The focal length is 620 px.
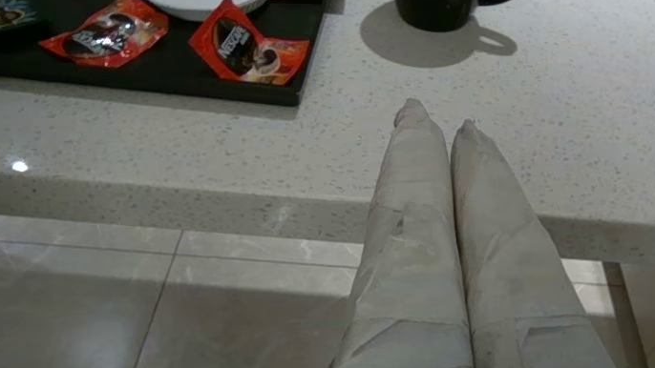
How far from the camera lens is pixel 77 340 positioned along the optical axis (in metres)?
1.221

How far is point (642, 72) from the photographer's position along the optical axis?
1.483 ft

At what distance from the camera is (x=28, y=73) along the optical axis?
0.420 metres

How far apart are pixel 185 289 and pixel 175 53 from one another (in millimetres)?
918

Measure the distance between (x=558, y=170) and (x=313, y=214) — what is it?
0.513ft

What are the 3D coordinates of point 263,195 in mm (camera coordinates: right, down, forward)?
(-35, 7, 354)

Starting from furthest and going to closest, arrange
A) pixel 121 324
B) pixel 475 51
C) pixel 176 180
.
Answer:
pixel 121 324, pixel 475 51, pixel 176 180

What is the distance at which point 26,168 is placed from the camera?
14.41 inches

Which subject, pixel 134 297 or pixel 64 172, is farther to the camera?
pixel 134 297

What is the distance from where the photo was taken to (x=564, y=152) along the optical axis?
1.272 feet

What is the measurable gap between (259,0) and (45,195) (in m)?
0.217

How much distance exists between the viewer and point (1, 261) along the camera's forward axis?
1.335 meters

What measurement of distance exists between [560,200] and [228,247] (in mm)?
1070

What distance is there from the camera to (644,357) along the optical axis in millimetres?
1122

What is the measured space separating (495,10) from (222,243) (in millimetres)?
973

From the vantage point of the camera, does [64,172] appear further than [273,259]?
No

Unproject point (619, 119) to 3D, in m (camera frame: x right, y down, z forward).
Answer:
(0.205, -0.045, 0.412)

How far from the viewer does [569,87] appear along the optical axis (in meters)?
0.438

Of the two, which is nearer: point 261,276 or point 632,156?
point 632,156

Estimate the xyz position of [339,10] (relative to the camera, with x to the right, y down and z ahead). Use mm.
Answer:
(11, -140, 499)

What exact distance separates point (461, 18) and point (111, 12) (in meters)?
0.261

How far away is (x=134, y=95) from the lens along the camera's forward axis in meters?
0.416

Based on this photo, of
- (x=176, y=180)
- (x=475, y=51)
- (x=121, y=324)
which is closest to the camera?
(x=176, y=180)
